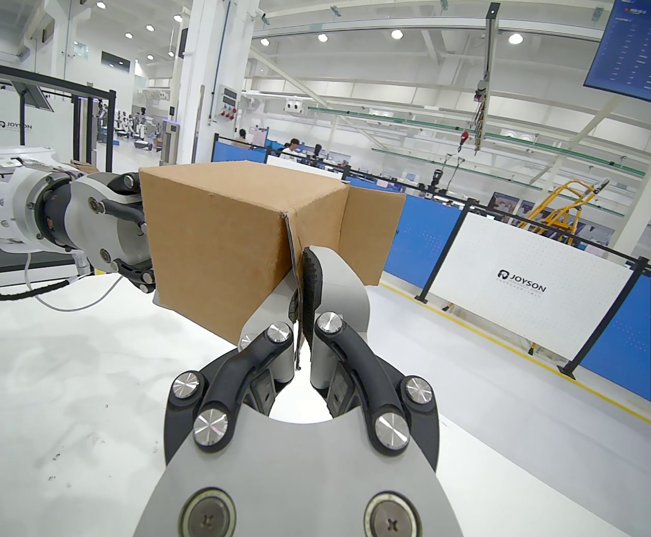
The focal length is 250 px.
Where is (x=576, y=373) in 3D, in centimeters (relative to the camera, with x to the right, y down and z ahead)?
(228.7, 97.1, 195.2)

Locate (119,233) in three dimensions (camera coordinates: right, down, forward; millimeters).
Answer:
(-139, -19, 182)

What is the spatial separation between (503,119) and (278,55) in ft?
15.854

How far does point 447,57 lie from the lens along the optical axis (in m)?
4.101

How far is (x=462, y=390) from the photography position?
1.467 m

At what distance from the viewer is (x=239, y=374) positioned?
7.1cm

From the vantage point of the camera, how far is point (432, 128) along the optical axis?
4.792 metres

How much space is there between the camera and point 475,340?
2.114 m

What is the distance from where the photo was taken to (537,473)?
3.426ft

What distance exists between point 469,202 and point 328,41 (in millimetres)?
4693

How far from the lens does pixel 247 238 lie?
11.1cm

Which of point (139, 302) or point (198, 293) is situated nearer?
point (198, 293)

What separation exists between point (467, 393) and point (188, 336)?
1.691m

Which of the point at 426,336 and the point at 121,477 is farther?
the point at 426,336

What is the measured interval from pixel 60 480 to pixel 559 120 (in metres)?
6.378

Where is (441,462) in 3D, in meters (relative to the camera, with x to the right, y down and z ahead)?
(0.180, 0.278, 0.328)

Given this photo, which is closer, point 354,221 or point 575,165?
point 354,221

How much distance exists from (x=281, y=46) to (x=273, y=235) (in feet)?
23.288

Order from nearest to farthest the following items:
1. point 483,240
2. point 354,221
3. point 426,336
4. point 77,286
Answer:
1. point 354,221
2. point 77,286
3. point 426,336
4. point 483,240

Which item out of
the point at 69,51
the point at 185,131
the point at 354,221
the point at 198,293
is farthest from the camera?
the point at 69,51

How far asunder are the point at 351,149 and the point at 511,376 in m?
5.106

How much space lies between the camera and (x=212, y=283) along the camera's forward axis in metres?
0.130

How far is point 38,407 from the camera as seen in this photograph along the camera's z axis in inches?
10.12
